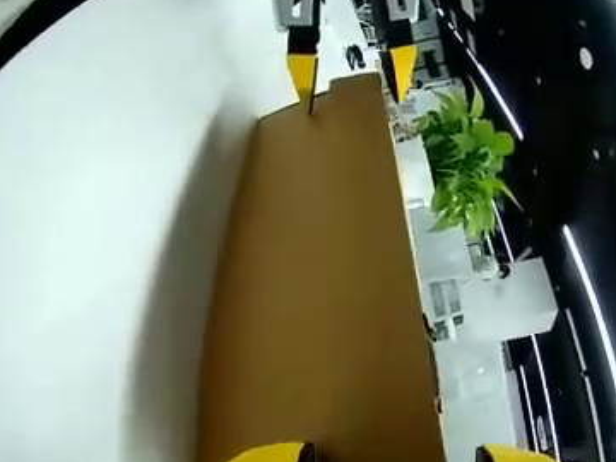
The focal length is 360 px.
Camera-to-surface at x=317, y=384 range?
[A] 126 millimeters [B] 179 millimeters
A
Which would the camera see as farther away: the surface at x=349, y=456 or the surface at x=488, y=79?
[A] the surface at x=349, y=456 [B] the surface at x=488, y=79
B
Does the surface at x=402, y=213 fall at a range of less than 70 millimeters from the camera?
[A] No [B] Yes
A
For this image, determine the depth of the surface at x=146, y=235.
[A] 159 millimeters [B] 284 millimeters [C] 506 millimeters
A
